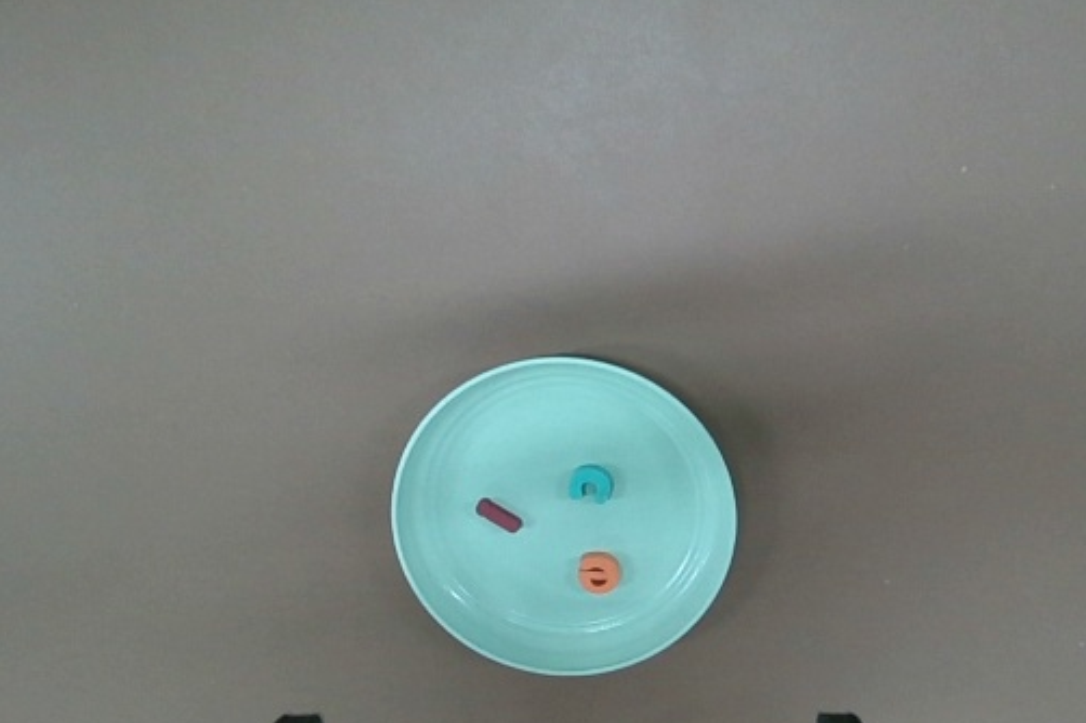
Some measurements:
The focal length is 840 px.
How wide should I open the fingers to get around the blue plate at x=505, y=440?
19.9 cm.
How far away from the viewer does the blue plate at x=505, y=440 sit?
48.8 cm.
